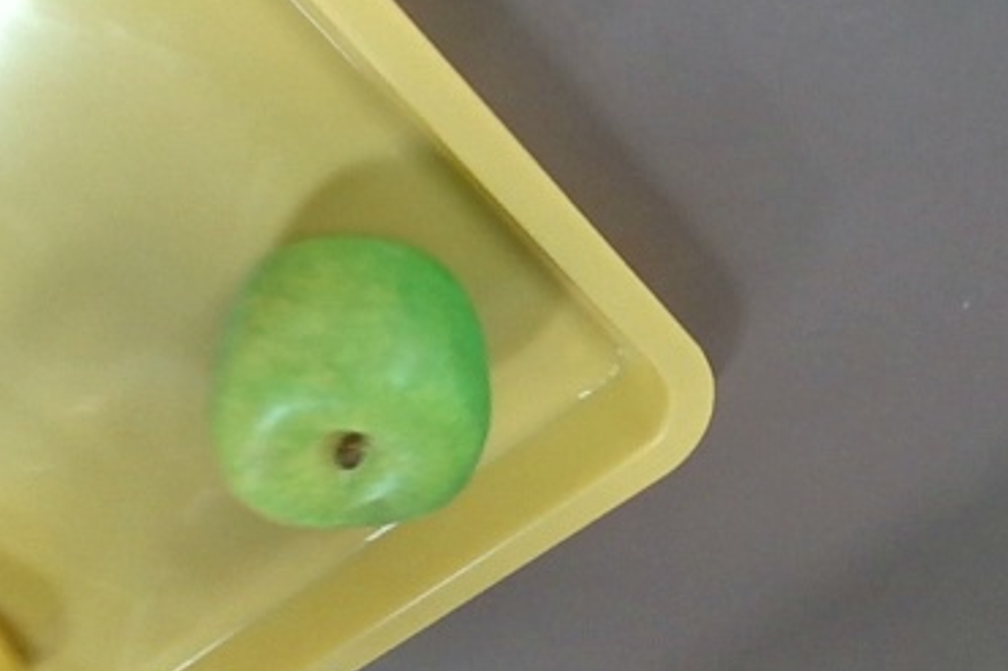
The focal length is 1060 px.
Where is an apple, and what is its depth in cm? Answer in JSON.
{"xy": [351, 359], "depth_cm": 26.6}
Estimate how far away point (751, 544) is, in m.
0.411
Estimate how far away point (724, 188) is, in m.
0.320
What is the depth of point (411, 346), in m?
0.271
